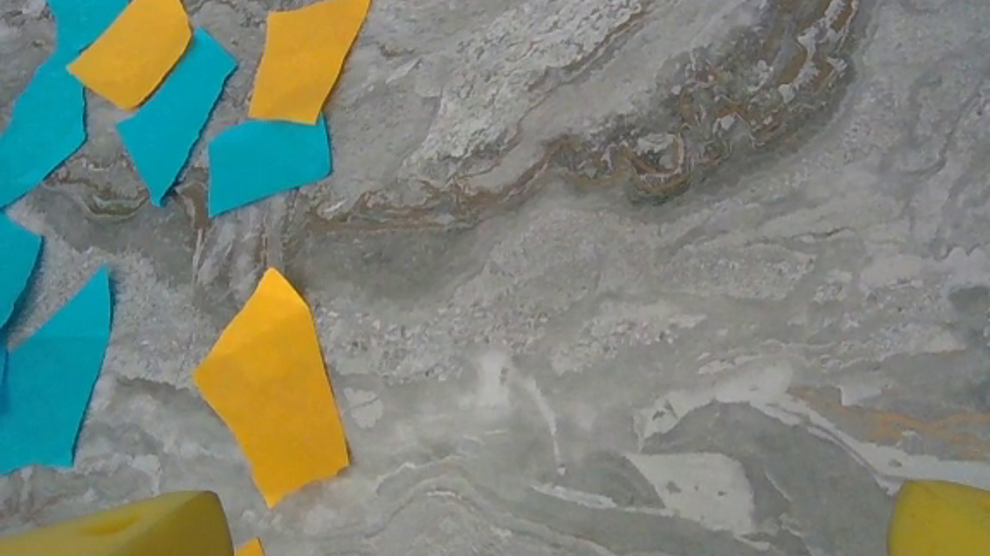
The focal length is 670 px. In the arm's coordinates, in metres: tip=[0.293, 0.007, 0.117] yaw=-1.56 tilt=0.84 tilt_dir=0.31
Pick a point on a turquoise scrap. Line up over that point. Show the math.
Turquoise scrap: pixel (162, 133)
Spot straight below the gripper: (676, 511)
Offset right in the image ≈ -0.208 m
Offset up in the image ≈ 0.155 m
Image right, in the arm's axes = (cos(yaw), sin(yaw)) = (cos(-1.56), sin(-1.56)) = (0.011, -1.000)
Image up, in the arm's axes = (-sin(yaw), cos(yaw)) = (1.000, 0.011)
Move = offset right × image right + offset up × image up = -0.208 × (0.011, -1.000) + 0.155 × (1.000, 0.011) = (0.153, 0.210) m
Target = tip + move = (0.293, 0.007) + (0.153, 0.210) = (0.446, 0.217) m
Length of the move = √(0.153² + 0.210²) = 0.260 m
Already lined up (within 0.02 m)? 0.260 ≥ 0.02, so no
